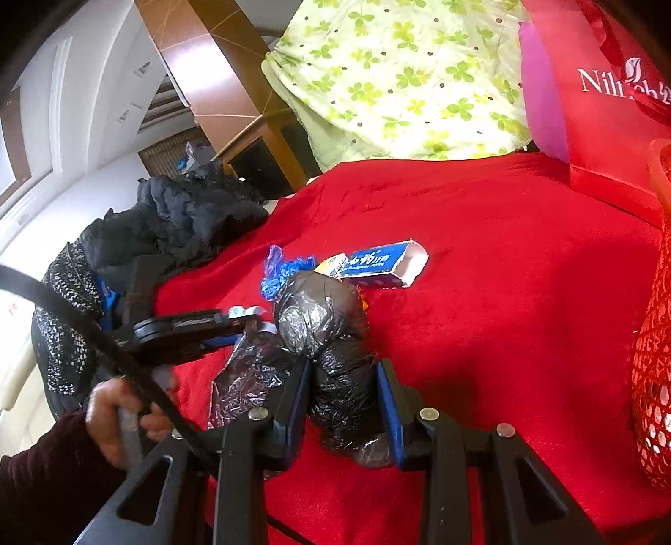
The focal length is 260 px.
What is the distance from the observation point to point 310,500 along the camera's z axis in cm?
13.8

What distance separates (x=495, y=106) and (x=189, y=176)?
1.279m

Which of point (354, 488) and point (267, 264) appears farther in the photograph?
point (267, 264)

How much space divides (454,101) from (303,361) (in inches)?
38.57

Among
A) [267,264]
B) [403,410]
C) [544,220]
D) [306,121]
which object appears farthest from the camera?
[306,121]

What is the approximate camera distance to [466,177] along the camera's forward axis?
1.593 feet

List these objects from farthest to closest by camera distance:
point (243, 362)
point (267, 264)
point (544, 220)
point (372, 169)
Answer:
point (372, 169) → point (267, 264) → point (544, 220) → point (243, 362)

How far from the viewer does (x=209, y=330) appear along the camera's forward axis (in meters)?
0.216

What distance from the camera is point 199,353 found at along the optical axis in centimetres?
27.3

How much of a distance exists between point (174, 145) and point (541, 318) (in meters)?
5.344

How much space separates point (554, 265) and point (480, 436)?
230mm

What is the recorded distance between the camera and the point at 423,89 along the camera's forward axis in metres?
0.750

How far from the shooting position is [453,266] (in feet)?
0.916

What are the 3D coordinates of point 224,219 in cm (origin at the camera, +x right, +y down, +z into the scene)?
(-31.2, -15.5, 68.1)

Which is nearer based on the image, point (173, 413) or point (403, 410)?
point (173, 413)

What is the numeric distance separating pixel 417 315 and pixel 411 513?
18.1 centimetres

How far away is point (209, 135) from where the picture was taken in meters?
1.102

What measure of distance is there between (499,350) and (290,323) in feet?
0.531

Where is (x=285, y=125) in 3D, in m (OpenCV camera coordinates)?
(-0.226, -0.673, 1.034)

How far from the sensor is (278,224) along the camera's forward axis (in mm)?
735

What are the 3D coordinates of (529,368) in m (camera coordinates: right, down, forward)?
(0.142, 0.067, 0.142)

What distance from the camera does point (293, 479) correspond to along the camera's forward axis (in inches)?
6.28

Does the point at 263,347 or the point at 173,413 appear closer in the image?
the point at 173,413
